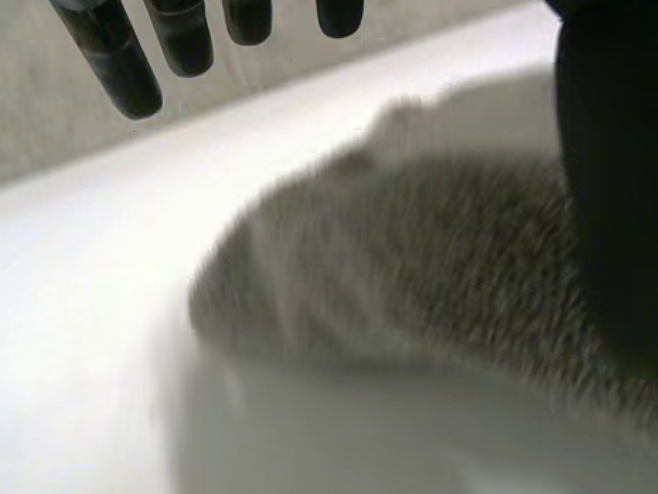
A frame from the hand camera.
Question: What's the camera's distance to the spot at pixel (428, 23)?
A: 9.1 cm
B: 72.0 cm
C: 18.1 cm
D: 36.1 cm
Answer: B

Question: What's the camera's distance to the spot at pixel (20, 37)?
A: 58.4 cm
B: 98.8 cm
Answer: A

Question: What's the camera's distance to the spot at pixel (78, 121)?
A: 13.2 cm
B: 28.9 cm
C: 62.8 cm
Answer: C

Question: What's the camera's distance to the spot at pixel (321, 53)?
A: 32.9 cm
B: 69.0 cm
Answer: B

